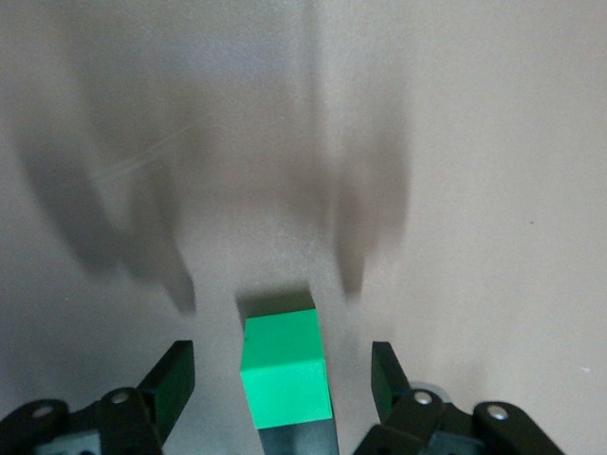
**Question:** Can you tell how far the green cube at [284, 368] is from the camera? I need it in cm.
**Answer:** 14.0 centimeters

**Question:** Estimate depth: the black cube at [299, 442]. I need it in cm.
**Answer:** 15.4 centimeters

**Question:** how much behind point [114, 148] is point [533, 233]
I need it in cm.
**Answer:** 2.9 centimeters

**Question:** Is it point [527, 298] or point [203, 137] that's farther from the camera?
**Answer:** point [527, 298]

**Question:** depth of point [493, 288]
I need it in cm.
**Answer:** 18.0 centimeters

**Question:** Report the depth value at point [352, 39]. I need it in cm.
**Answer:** 13.2 centimeters

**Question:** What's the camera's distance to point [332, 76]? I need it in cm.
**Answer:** 13.7 centimeters

